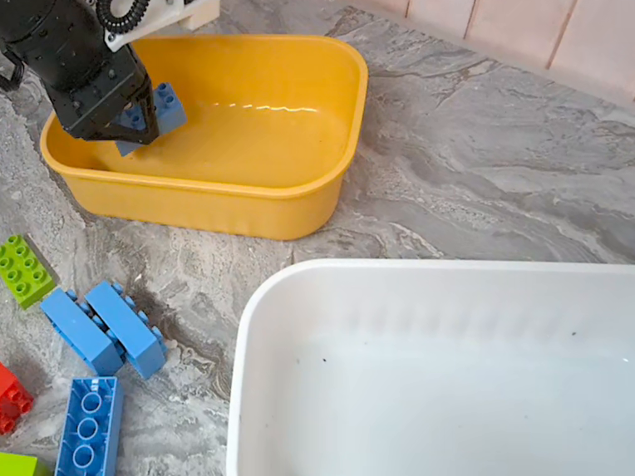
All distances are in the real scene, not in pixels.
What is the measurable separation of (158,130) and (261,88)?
10.5 centimetres

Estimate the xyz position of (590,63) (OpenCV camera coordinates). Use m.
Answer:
(0.212, -0.135, 0.552)

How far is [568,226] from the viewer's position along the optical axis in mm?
444

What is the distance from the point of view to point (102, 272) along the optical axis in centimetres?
41.3

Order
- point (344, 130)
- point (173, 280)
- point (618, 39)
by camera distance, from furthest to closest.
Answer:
1. point (618, 39)
2. point (344, 130)
3. point (173, 280)

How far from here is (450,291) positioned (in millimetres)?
353

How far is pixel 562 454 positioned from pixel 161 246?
280mm

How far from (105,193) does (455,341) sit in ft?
0.850

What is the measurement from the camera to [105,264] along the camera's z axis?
0.418 meters

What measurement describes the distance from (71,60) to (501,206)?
12.50 inches

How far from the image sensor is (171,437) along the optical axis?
1.112 feet

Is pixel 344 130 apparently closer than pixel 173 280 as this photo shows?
No

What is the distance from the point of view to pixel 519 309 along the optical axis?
364 millimetres

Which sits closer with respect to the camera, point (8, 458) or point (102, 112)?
point (8, 458)

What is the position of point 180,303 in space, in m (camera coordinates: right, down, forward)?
(-0.101, 0.045, 0.397)

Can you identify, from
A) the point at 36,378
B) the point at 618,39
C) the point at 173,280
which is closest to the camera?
the point at 36,378

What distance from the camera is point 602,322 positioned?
1.202 feet

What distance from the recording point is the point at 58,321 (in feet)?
1.151

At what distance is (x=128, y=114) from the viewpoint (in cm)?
43.4

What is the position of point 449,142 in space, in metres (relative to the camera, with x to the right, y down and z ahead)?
(0.095, -0.071, 0.492)

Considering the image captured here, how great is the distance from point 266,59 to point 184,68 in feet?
0.248

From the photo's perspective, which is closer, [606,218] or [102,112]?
[102,112]

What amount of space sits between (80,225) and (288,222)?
181 millimetres
